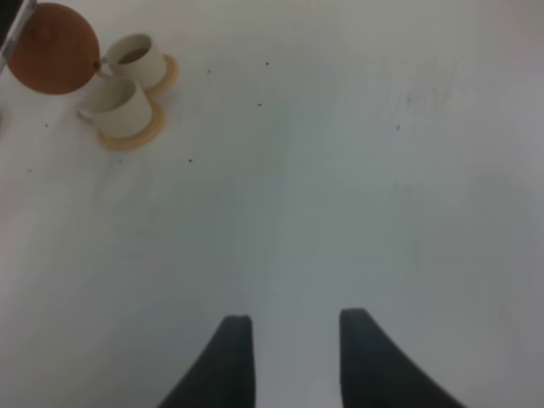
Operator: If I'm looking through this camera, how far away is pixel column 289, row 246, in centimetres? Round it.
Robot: 38cm
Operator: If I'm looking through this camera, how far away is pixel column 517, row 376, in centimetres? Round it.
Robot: 29cm
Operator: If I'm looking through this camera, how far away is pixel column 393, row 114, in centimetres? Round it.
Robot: 44cm
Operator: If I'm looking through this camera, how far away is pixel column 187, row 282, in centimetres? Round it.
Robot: 38cm
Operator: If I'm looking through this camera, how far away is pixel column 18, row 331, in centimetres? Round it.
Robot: 39cm
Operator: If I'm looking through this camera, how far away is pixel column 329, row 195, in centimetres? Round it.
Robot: 40cm
